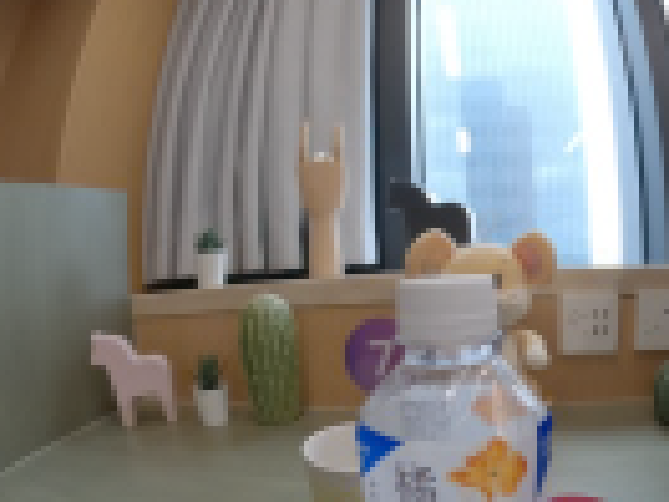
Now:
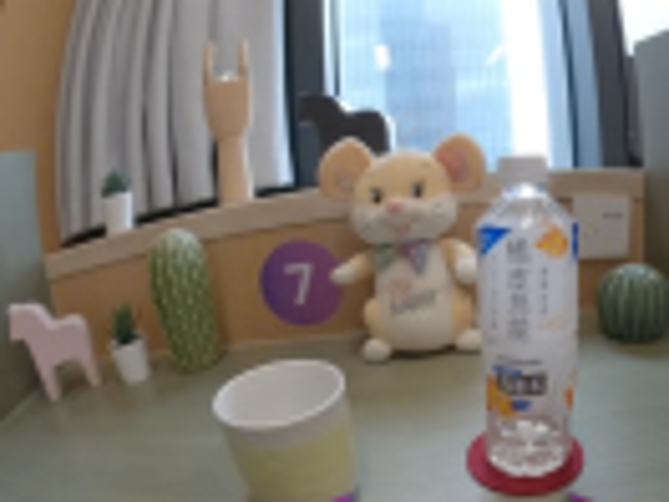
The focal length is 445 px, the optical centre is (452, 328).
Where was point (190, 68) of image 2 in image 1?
[283, 140]
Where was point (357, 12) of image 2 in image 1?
[438, 93]
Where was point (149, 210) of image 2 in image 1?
[239, 271]
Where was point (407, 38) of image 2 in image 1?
[488, 122]
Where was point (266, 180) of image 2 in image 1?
[353, 257]
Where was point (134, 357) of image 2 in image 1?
[215, 403]
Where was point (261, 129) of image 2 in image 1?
[350, 207]
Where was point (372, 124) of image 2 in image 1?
[455, 215]
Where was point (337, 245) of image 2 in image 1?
hidden
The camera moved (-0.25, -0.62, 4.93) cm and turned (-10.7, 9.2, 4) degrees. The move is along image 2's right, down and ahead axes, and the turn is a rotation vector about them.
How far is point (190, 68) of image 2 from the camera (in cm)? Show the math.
Same point in image 1: (283, 140)
Lens distortion: too large to triangulate
Depth ~ 67.6 cm
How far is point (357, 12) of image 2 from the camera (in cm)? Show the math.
Same point in image 1: (438, 93)
Lens distortion: too large to triangulate
Depth ~ 95.5 cm
